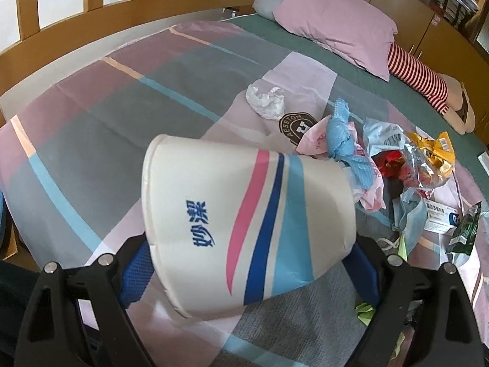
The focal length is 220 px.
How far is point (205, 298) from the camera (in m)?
0.078
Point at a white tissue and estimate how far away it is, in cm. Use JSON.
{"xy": [266, 98], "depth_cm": 28.1}
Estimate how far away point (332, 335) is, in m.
0.135
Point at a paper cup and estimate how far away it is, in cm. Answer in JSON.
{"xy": [244, 223], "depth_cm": 8.1}
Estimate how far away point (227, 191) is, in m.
0.082
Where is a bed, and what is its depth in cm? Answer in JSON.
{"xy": [81, 106], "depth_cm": 23.2}
